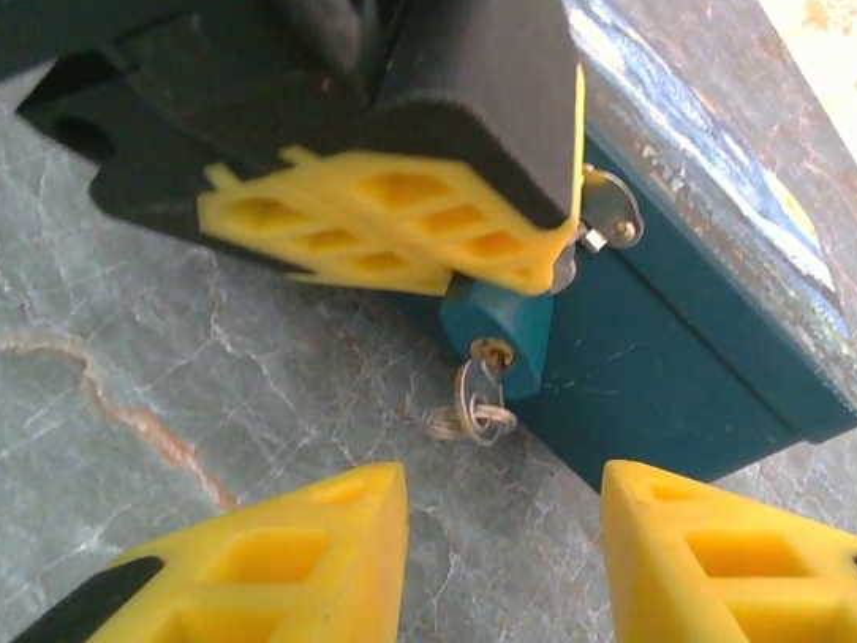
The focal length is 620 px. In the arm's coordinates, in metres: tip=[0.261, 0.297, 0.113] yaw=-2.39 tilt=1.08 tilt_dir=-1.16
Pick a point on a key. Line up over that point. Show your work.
Key: pixel (486, 387)
Where the gripper would land: (310, 545)
Error right in the picture ≈ 0.001 m
Error up in the picture ≈ 0.019 m
Picture right, in the arm's axes = (cos(yaw), sin(yaw)) = (cos(-2.39), sin(-2.39)) = (-0.731, -0.683)
Picture up, in the arm's axes = (-sin(yaw), cos(yaw)) = (0.683, -0.731)
Move = error right × picture right + error up × picture up = 0.001 × (-0.731, -0.683) + 0.019 × (0.683, -0.731) = (0.012, -0.015) m
Target = tip + move = (0.261, 0.297) + (0.012, -0.015) = (0.273, 0.282) m
Distance to move = √(0.012² + (-0.015)²) = 0.019 m
Lined up before the move (within 0.02 m)? 0.019 < 0.02, so yes
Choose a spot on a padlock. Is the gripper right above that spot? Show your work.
Padlock: pixel (502, 324)
Where the gripper would land: (310, 545)
Error right in the picture ≈ -0.001 m
Error up in the picture ≈ 0.027 m
Picture right, in the arm's axes = (cos(yaw), sin(yaw)) = (cos(-2.39), sin(-2.39)) = (-0.731, -0.683)
Picture up, in the arm's axes = (-sin(yaw), cos(yaw)) = (0.683, -0.731)
Move = error right × picture right + error up × picture up = -0.001 × (-0.731, -0.683) + 0.027 × (0.683, -0.731) = (0.019, -0.019) m
Target = tip + move = (0.261, 0.297) + (0.019, -0.019) = (0.280, 0.278) m
Distance to move = √(0.019² + (-0.019)²) = 0.027 m
Lined up (within 0.02 m)? 0.027 ≥ 0.02, so no
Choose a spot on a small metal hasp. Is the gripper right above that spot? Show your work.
Small metal hasp: pixel (609, 220)
Where the gripper would land: (310, 545)
Error right in the picture ≈ 0.026 m
Error up in the picture ≈ 0.057 m
Picture right, in the arm's axes = (cos(yaw), sin(yaw)) = (cos(-2.39), sin(-2.39)) = (-0.731, -0.683)
Picture up, in the arm's axes = (-sin(yaw), cos(yaw)) = (0.683, -0.731)
Move = error right × picture right + error up × picture up = 0.026 × (-0.731, -0.683) + 0.057 × (0.683, -0.731) = (0.020, -0.059) m
Target = tip + move = (0.261, 0.297) + (0.020, -0.059) = (0.281, 0.238) m
Distance to move = √(0.020² + (-0.059)²) = 0.062 m
Lined up (within 0.02 m)? 0.062 ≥ 0.02, so no
